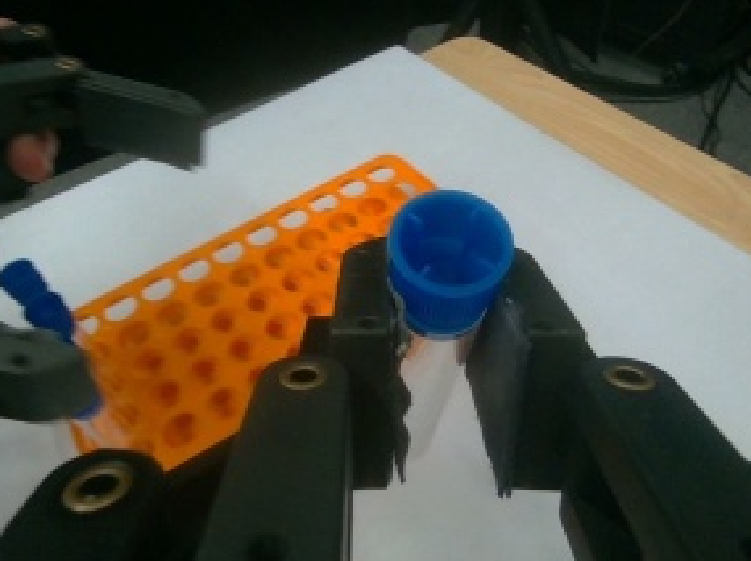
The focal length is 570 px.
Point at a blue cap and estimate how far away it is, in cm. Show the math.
Location: (449, 235)
Endpoints: (450, 190), (450, 335)
Apparent size = 335 - 190 = 145 px
True size ≈ 2.3 cm
Depth = focal length * true size / apparent size = 570 * 2.3 / 145 = 9.0 cm
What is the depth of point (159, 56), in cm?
92.8
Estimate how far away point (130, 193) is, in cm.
46.3
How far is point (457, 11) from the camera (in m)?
1.500
